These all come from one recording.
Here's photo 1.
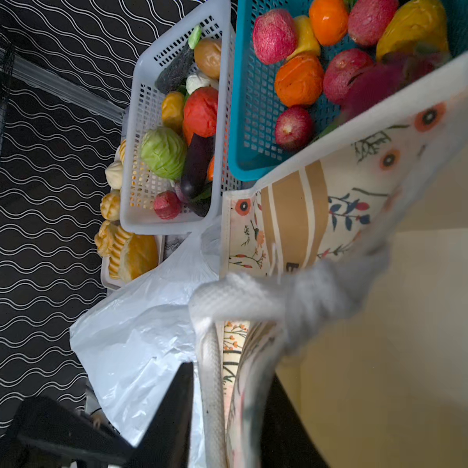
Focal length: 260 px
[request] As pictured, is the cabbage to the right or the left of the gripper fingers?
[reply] Left.
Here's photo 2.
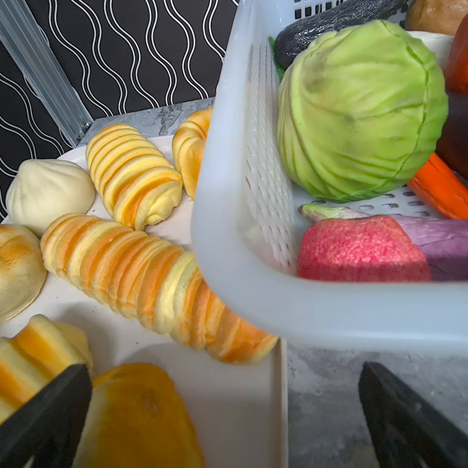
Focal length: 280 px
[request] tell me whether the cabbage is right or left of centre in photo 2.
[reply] Right.
